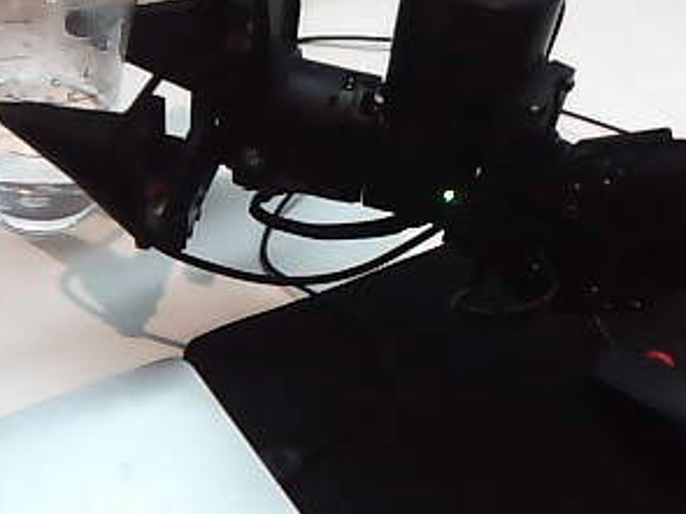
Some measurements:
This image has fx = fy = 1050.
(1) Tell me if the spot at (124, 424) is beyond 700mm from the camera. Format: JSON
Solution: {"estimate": false}
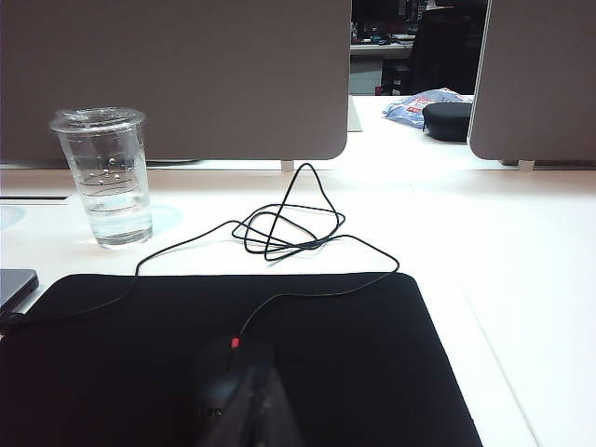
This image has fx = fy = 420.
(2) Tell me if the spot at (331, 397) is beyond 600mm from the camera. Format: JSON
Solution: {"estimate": false}
